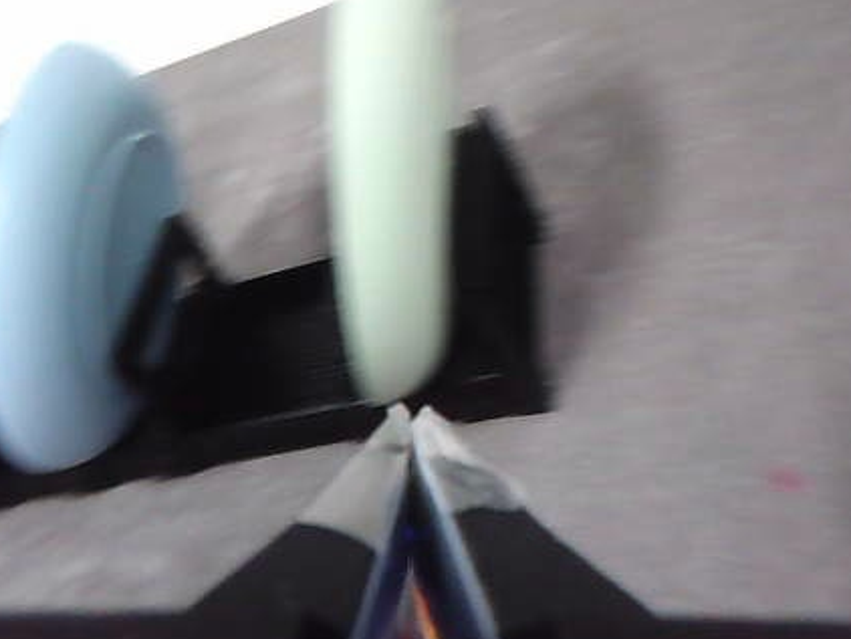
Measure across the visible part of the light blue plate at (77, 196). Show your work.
Actual span ~ 17.1 cm
Opposite edges: (16, 464), (111, 61)
Span in pixels = sqrt((111 - 16)**2 + (464 - 61)**2) = 414 px
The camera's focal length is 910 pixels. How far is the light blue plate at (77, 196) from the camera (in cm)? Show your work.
Depth = focal length * actual span / span in pixels = 910 * 17.1 / 414 = 37.6 cm
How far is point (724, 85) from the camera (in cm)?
47.8
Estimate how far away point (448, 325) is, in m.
0.352
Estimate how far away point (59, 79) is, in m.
0.357
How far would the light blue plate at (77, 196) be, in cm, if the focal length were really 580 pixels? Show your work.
Depth = focal length * actual span / span in pixels = 580 * 17.1 / 414 = 24.0 cm
